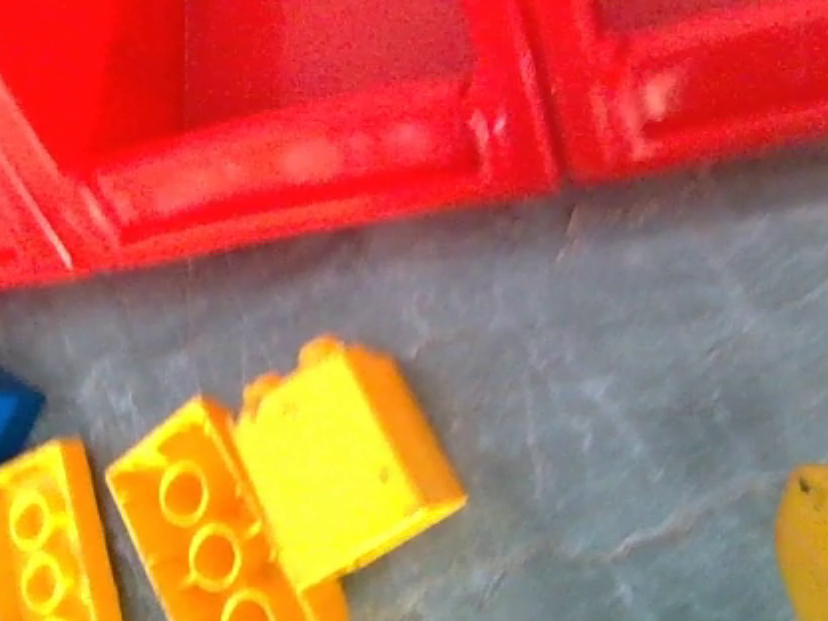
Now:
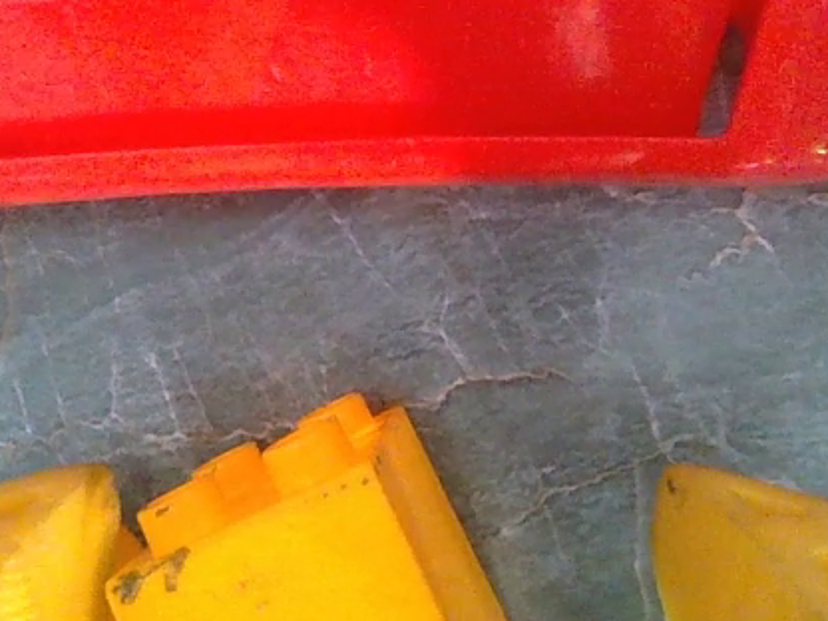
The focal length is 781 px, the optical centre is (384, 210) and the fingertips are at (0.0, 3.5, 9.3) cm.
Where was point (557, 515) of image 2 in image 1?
[483, 413]
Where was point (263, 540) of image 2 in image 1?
[292, 387]
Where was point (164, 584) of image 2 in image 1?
[250, 419]
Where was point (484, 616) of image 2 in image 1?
[423, 448]
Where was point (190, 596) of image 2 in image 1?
[261, 422]
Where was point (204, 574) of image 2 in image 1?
[267, 409]
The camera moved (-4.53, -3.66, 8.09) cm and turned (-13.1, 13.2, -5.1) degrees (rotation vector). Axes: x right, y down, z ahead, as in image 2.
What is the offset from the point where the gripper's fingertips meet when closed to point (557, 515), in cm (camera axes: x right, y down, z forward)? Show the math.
In image 1: (483, 413)
Lens distortion: small
Without the rotation = (483, 413) rotated by (13.1, -13.2, 5.1) degrees = (291, 229)
Parallax in y = 229 - 515 = -286 px
Pixels from centre = 229 - 210 = 19 px
Depth = (focal length × move down - pixels from centre × move ahead) / parallax = (781 × (-3.66) - 19 × 8.09) / (-286) = (-2858.46 - 153.71) / (-286) = -3012.17 / (-286) = 10.5 cm
Right of the camera = (x - centre x) × depth / focal length = (557 - 384) × 10.5 / 781 = 2.3 cm
Down from the camera = (y - centre y) × depth / focal length = (515 - 210) × 10.5 / 781 = 4.1 cm
Offset = (right, down, depth) - fingertips = (2.3, 4.1, 10.5) - (0.0, 3.5, 9.3) = (2.3, 0.6, 1.2) cm
Between the fingers? maybe
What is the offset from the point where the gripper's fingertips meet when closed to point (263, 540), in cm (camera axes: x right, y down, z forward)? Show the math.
In image 1: (292, 387)
Lens distortion: small
Without the rotation = (292, 387) rotated by (13.1, -13.2, 5.1) degrees = (97, 192)
Parallax in y = 192 - 540 = -348 px
Pixels from centre = 192 - 210 = -18 px
Depth = (focal length × move down - pixels from centre × move ahead) / parallax = (781 × (-3.66) - (-18) × 8.09) / (-348) = (-2858.46 - (-145.62)) / (-348) = -2712.84 / (-348) = 7.8 cm
Right of the camera = (x - centre x) × depth / focal length = (263 - 384) × 7.8 / 781 = -1.2 cm
Down from the camera = (y - centre y) × depth / focal length = (540 - 210) × 7.8 / 781 = 3.3 cm
Offset = (right, down, depth) - fingertips = (-1.2, 3.3, 7.8) - (0.0, 3.5, 9.3) = (-1.2, -0.2, -1.5) cm
Between the fingers? yes
